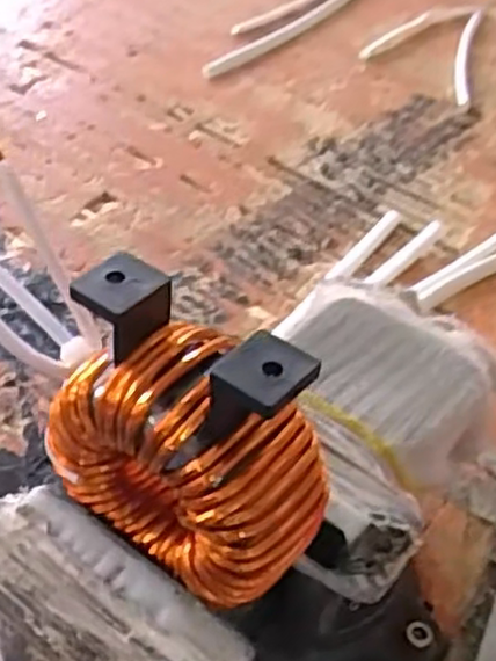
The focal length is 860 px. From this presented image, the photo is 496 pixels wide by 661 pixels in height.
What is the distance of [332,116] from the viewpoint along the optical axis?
2.228 ft

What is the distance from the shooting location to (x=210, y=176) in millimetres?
605

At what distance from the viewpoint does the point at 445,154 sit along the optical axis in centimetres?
65.5

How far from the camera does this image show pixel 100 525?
0.246m

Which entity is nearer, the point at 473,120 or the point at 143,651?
the point at 143,651

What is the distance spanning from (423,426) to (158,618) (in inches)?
4.92

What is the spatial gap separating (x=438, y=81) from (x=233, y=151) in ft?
0.675

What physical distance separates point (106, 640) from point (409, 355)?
0.532 ft

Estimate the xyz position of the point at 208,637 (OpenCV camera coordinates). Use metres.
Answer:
(-0.010, 0.082, 0.223)

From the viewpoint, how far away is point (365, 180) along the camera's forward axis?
620 mm

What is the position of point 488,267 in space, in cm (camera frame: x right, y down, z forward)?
(14.9, -3.8, 55.8)

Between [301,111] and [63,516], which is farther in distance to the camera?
[301,111]

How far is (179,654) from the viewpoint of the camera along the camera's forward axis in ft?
0.724

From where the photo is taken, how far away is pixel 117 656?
222 mm

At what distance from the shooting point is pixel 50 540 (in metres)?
0.243

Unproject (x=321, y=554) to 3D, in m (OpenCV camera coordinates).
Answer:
(0.022, 0.068, 0.257)

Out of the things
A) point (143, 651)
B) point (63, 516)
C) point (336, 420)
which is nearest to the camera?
point (143, 651)

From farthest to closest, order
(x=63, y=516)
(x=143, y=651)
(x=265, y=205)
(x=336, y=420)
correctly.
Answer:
(x=265, y=205)
(x=336, y=420)
(x=63, y=516)
(x=143, y=651)

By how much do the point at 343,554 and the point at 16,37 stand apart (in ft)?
1.983

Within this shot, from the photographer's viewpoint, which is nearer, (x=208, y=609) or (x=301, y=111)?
(x=208, y=609)

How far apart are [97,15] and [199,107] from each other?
170 millimetres

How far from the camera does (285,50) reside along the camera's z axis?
0.747m

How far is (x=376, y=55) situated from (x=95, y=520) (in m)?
0.596
